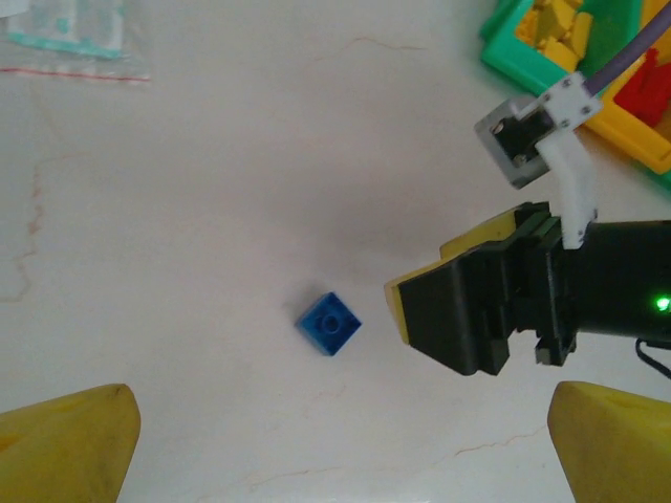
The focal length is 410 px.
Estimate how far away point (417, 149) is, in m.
0.364
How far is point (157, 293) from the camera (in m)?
0.267
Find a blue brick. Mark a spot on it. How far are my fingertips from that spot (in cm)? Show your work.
Where the fingertips would meet: at (343, 404), depth ~ 9.4 cm
Blue brick: at (329, 324), depth ~ 28.3 cm
Forward = object depth - fingertip depth = 28.3 - 9.4 = 18.9 cm
Right of the fingertips ~ -0.6 cm
Down from the fingertips ~ 1.5 cm
Straight-line distance = sqrt(forward**2 + right**2 + down**2) = sqrt(18.9**2 + (-0.6)**2 + 1.5**2) = 19.0 cm
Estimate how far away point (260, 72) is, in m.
0.326
